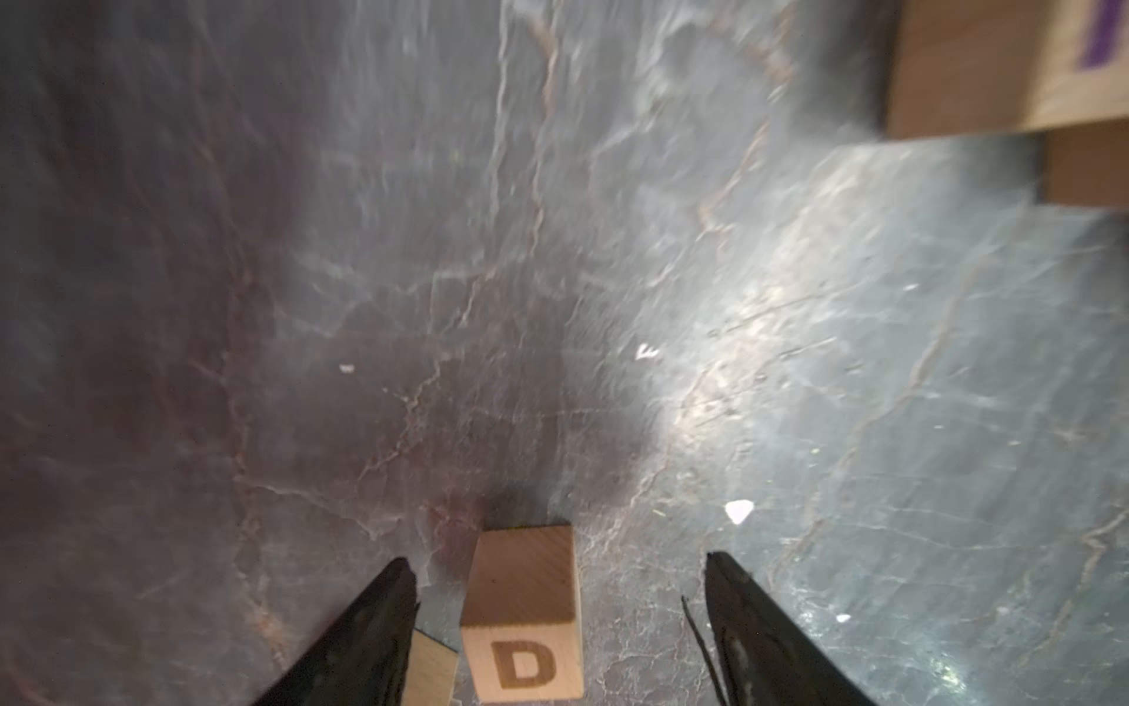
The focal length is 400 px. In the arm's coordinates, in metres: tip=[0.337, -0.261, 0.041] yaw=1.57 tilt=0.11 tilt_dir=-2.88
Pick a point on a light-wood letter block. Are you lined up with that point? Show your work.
Light-wood letter block: at (519, 623)
Spot straight below the gripper: (563, 492)
Offset right in the picture ≈ -0.010 m
Offset up in the picture ≈ -0.015 m
Picture right, in the arm's axes = (cos(yaw), sin(yaw)) = (cos(1.57), sin(1.57)) = (0.001, 1.000)
Picture up, in the arm's axes = (-sin(yaw), cos(yaw)) = (-1.000, 0.001)
Move = offset right · picture right + offset up · picture up = -0.010 · (0.001, 1.000) + (-0.015) · (-1.000, 0.001) = (0.015, -0.010) m
New position = tip + move = (0.337, -0.261) + (0.015, -0.010) = (0.352, -0.271) m
Length of the move = √(0.015² + (-0.010)²) = 0.018 m
Lined up (within 0.02 m)? 0.018 < 0.02, so yes
